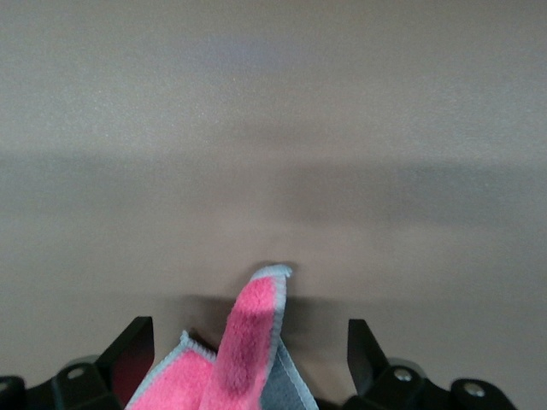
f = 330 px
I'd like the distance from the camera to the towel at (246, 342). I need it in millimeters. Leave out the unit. 152
